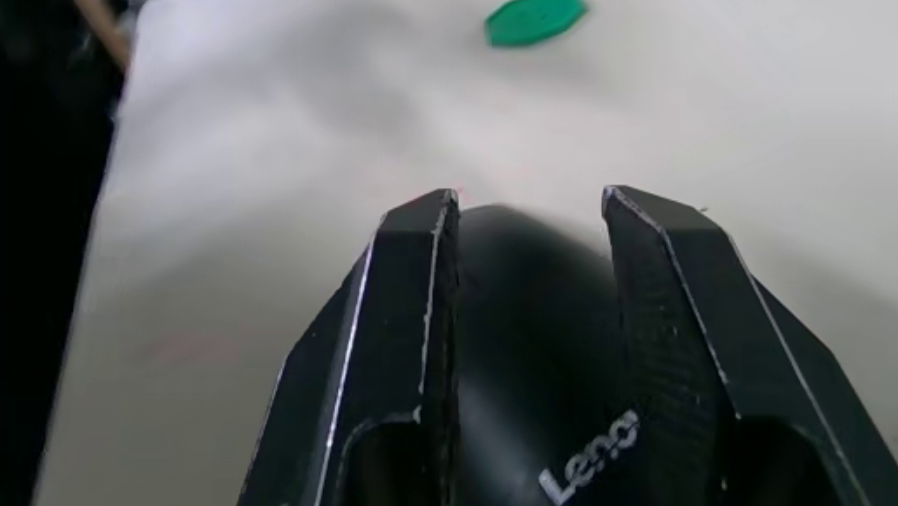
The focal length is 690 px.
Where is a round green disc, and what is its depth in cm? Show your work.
Location: (536, 16)
Opposite edges: (486, 34), (582, 2)
Apparent span = √((582 − 486)² + (34 − 2)²) = 101 px
True span ≈ 5.1 cm
Distance = focal length × true span / apparent span = 690 × 5.1 / 101 = 34.8 cm
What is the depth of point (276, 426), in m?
0.060
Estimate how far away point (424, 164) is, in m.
0.282
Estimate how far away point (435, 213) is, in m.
0.082
